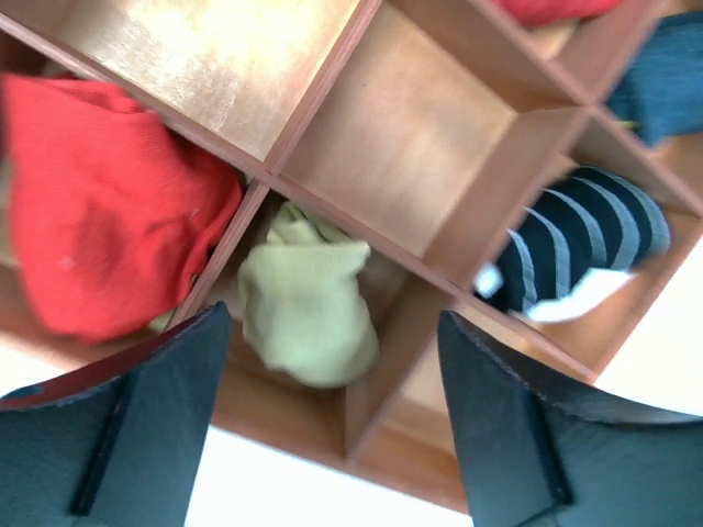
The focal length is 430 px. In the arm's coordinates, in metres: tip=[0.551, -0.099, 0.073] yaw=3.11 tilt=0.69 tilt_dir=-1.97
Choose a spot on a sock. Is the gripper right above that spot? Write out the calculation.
Sock: pixel (657, 96)
Going straight down, the gripper lands at: (327, 309)
Offset right in the image ≈ 0.135 m
Offset up in the image ≈ 0.080 m
Image right, in the arm's axes = (cos(yaw), sin(yaw)) = (cos(3.11), sin(3.11)) = (-1.000, 0.032)
Image up, in the arm's axes = (-sin(yaw), cos(yaw)) = (-0.032, -1.000)
Move = offset right * image right + offset up * image up = 0.135 * (-1.000, 0.032) + 0.080 * (-0.032, -1.000) = (-0.138, -0.076) m
New position = tip + move = (0.551, -0.099) + (-0.138, -0.076) = (0.413, -0.175) m
Length of the move = sqrt((-0.138)^2 + (-0.076)^2) = 0.158 m
Lined up (within 0.02 m)? 0.158 >= 0.02, so no
